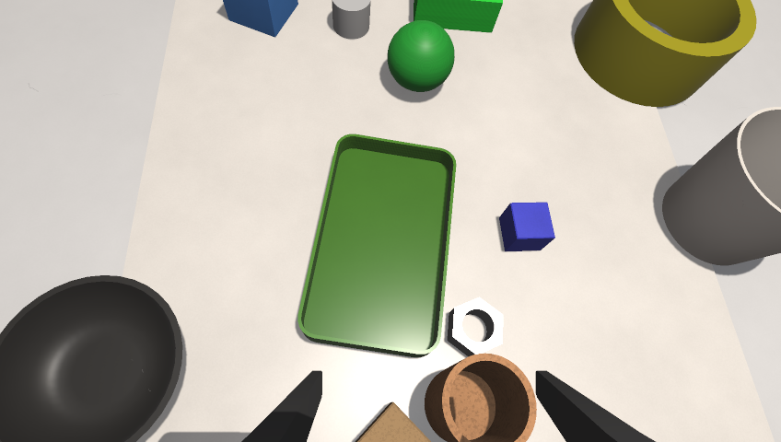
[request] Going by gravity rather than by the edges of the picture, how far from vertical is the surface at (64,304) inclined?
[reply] 29°
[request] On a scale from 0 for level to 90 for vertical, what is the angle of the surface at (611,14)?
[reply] 90°
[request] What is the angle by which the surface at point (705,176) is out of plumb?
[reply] 5°
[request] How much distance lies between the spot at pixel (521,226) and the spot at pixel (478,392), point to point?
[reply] 0.089 m
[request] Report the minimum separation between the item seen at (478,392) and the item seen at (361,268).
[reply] 0.010 m
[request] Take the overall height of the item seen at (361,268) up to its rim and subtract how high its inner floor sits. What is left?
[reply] 0.013 m
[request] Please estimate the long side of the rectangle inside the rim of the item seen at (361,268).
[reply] 0.116 m
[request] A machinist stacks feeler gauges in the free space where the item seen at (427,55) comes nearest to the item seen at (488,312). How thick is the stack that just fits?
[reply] 0.134 m
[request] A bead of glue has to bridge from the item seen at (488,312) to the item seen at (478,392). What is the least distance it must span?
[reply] 0.005 m
